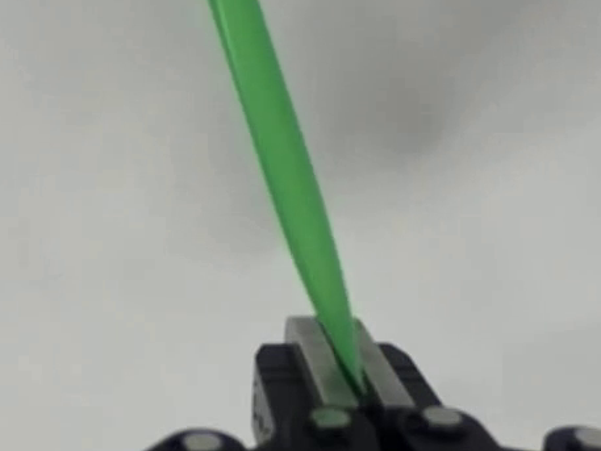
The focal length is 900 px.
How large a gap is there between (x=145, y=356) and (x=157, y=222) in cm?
3.7

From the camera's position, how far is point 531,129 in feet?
0.59

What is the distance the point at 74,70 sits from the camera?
20.7cm

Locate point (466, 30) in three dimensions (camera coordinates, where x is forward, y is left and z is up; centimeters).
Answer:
(17.9, -3.0, 3.6)

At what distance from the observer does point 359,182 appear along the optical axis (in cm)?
19.4

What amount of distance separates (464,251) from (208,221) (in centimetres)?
5.7

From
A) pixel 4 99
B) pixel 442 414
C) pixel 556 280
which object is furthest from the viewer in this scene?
pixel 4 99

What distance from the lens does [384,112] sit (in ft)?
0.62

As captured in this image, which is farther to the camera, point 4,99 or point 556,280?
point 4,99

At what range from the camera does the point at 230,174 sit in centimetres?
20.3

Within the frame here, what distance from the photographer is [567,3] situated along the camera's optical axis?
17.2 cm

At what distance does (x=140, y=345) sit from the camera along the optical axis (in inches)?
8.88

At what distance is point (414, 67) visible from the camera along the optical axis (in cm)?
18.4

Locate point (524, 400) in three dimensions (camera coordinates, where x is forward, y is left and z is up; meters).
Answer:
(0.198, -0.046, -0.037)

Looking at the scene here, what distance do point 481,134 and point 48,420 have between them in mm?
141

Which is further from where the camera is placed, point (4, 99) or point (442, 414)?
point (4, 99)

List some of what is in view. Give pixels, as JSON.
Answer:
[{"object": "green straw", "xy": [251, 59]}]

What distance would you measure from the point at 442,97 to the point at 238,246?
0.06 metres
